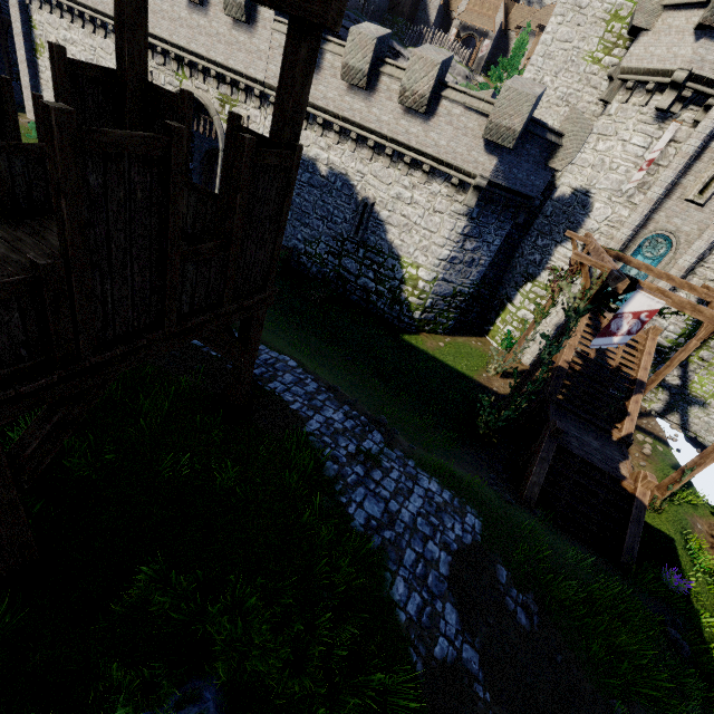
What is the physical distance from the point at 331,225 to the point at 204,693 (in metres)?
19.5

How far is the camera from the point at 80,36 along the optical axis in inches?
886

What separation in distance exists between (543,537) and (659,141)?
58.2 feet

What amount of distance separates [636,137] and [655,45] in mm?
3575

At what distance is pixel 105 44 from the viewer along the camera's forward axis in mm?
21922

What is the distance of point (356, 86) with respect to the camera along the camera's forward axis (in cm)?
1627

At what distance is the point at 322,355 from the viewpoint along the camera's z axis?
14906 mm

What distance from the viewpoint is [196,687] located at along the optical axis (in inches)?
157

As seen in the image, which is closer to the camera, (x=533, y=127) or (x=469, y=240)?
(x=533, y=127)

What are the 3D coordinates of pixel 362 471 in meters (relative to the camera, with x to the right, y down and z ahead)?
(0.11, 2.41, 7.53)

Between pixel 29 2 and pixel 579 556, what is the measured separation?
134 feet

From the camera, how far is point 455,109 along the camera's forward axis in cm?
1495

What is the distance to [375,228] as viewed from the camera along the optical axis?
747 inches

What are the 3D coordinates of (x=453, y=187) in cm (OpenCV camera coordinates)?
(445, -779, 1645)

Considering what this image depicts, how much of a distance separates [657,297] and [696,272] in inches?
427

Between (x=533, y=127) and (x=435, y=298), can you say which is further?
(x=435, y=298)

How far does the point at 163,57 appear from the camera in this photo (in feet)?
66.6

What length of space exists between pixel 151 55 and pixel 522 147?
2148 cm

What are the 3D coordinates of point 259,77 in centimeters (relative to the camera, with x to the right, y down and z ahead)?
(-493, -1410, 1802)

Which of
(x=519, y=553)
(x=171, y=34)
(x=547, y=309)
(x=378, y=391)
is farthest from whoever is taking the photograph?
(x=171, y=34)

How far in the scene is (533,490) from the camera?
11000 millimetres

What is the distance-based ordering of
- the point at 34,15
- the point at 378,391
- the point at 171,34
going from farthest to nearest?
the point at 34,15 → the point at 171,34 → the point at 378,391
